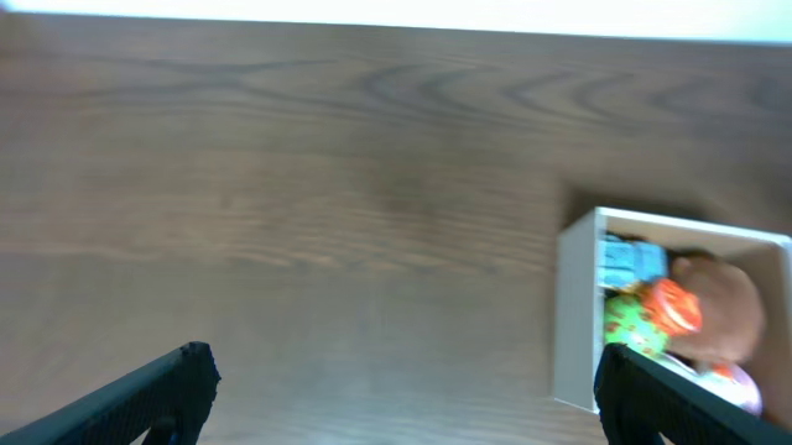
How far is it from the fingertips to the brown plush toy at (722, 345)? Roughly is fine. About 422 millimetres from the brown plush toy.
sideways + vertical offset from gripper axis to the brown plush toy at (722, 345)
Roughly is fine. Move 305 millimetres to the right and 197 millimetres down.
